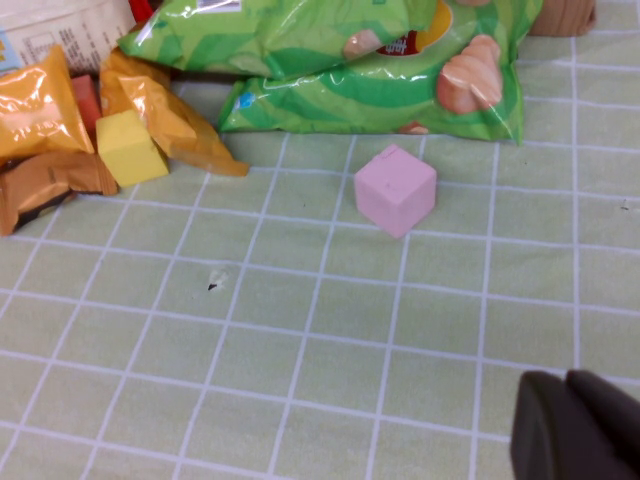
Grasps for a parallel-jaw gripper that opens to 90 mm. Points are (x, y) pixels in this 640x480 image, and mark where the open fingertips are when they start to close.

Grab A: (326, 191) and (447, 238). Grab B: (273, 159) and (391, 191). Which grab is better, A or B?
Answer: A

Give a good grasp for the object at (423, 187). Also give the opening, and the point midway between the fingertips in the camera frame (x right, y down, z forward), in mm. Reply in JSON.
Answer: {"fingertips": [[342, 212], [451, 201]], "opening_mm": 67, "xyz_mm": [48, -28, 374]}

